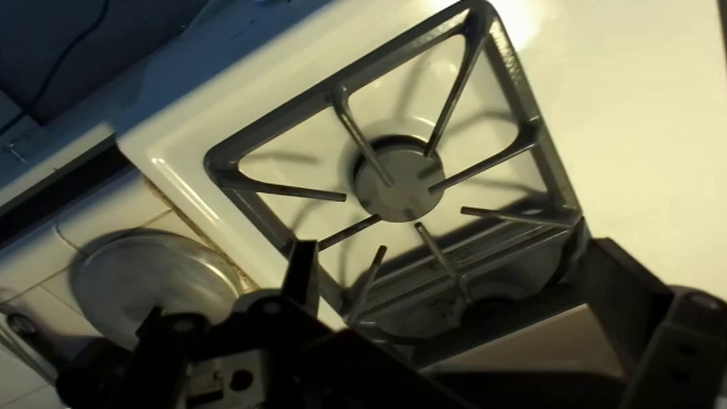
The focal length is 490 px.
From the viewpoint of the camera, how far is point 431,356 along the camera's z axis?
519 mm

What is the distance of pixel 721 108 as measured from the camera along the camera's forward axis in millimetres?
413

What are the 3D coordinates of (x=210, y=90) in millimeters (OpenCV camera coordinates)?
(-114, -85, 368)

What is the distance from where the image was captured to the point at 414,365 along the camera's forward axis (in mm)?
518

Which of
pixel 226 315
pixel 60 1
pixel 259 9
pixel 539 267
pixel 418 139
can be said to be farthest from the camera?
pixel 60 1

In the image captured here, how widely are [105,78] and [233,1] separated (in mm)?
995

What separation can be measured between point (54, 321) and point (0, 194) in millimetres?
137

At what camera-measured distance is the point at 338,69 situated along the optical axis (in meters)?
0.366

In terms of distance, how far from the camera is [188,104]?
374 mm

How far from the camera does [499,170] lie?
45.7cm

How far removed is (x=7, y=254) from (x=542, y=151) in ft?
1.627

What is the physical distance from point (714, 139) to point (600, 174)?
0.316 ft

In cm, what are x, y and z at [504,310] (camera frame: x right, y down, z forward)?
(15.2, 11.4, 53.6)

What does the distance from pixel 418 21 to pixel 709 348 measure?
0.304 m

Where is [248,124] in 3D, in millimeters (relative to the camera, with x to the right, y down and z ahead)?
(-91, -63, 391)

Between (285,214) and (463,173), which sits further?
(285,214)

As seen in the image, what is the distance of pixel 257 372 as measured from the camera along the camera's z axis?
0.377ft

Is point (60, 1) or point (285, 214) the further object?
point (60, 1)

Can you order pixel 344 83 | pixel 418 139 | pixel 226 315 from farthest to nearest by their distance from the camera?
pixel 226 315, pixel 418 139, pixel 344 83

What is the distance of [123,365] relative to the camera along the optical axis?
0.505 metres

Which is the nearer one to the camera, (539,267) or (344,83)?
(344,83)

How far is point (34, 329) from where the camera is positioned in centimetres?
50.7

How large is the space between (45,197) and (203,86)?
0.241 metres
